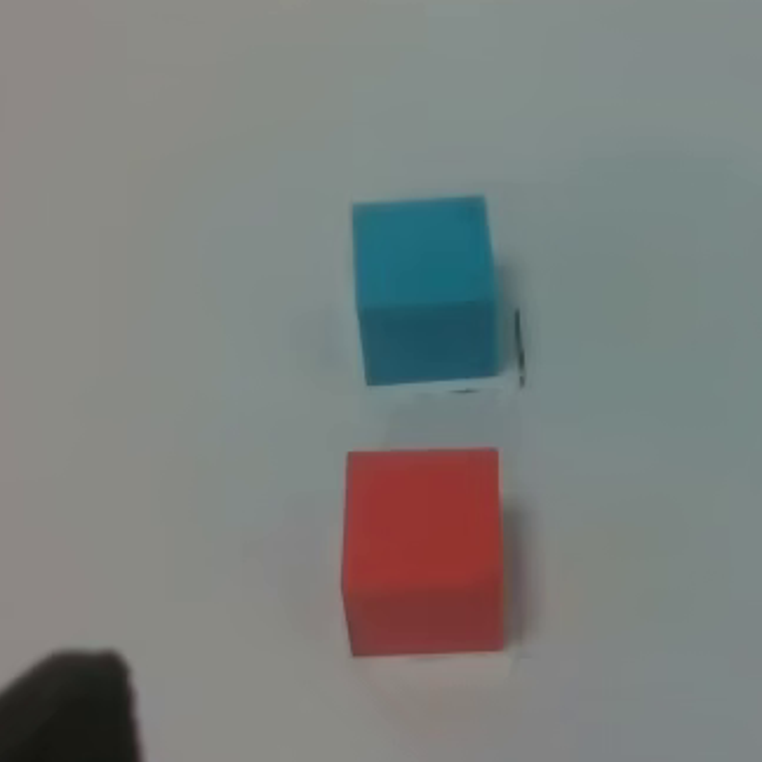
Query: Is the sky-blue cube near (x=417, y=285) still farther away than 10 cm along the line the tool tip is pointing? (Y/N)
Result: Y
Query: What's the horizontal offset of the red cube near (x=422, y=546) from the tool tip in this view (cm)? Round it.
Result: My estimate is 4 cm left.
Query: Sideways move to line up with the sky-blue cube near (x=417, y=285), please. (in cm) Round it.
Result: 4 cm left, approximately.
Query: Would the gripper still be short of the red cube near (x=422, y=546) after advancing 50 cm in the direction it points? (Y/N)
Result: N
